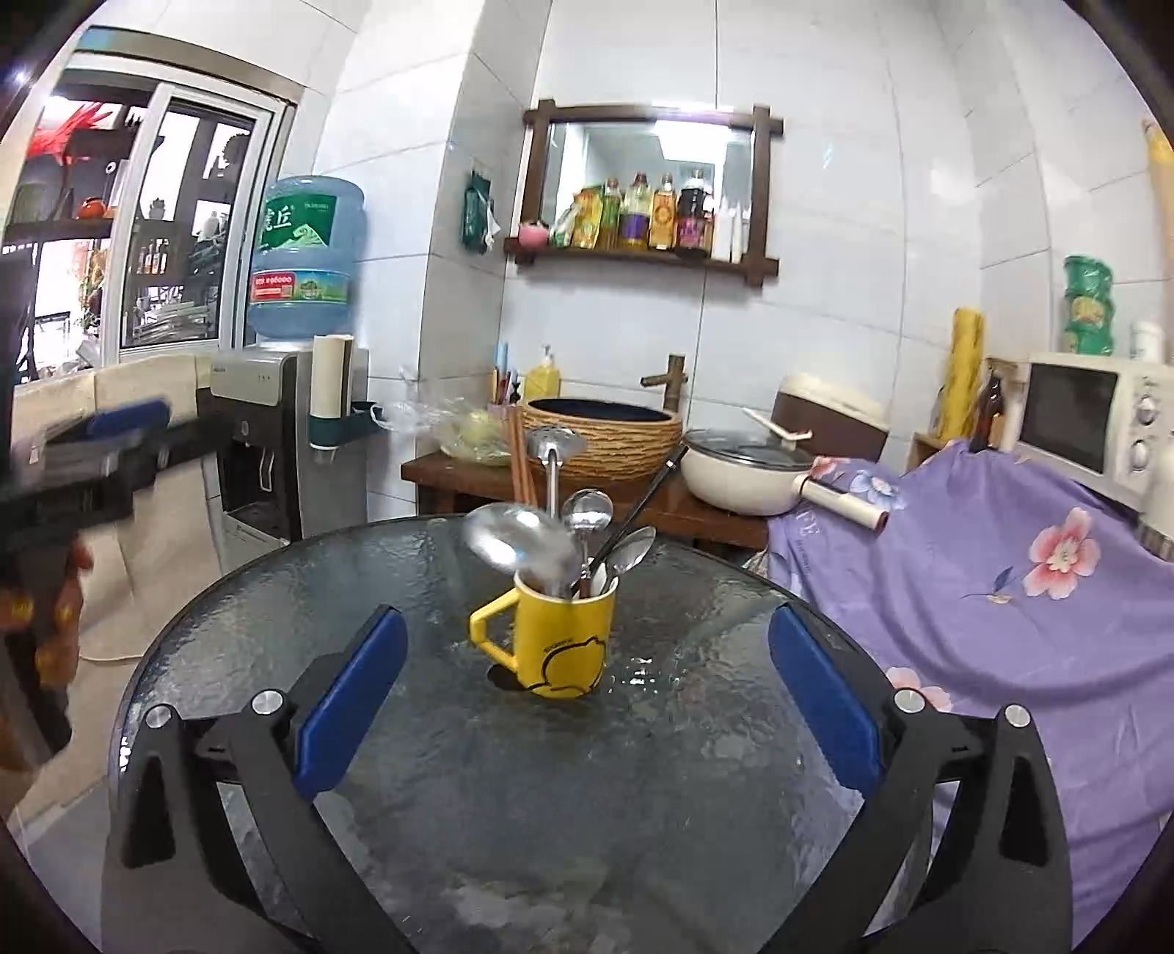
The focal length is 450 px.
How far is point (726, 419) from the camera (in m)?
1.21
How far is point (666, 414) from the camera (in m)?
1.08
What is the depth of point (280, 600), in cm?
41.4
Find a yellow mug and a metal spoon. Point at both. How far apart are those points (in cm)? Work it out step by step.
Yellow mug: at (560, 637), depth ≈ 33.6 cm
Metal spoon: at (515, 538), depth ≈ 22.2 cm
Difference across the image ≈ 9.7 cm
Depth difference = 33.6 − 22.2 = 11.4 cm
Distance = √(difference across the image² + depth difference²) = √(9.7² + 11.4²) = 15.0 cm
